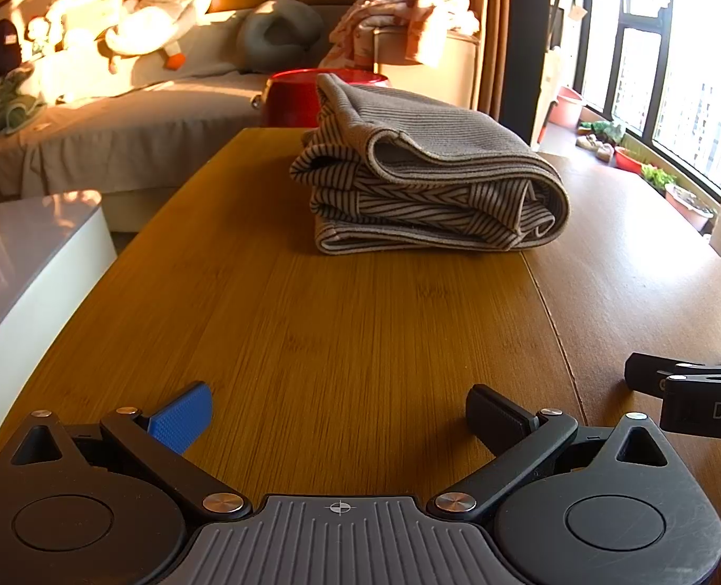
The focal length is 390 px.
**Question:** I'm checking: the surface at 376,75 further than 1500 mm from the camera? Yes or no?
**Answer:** no

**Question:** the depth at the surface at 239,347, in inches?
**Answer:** 6.9

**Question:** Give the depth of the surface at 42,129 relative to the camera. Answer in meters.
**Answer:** 0.917

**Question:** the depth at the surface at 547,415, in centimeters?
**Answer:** 9.9

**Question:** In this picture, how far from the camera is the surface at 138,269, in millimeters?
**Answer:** 219

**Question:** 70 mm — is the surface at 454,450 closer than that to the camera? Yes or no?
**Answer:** no

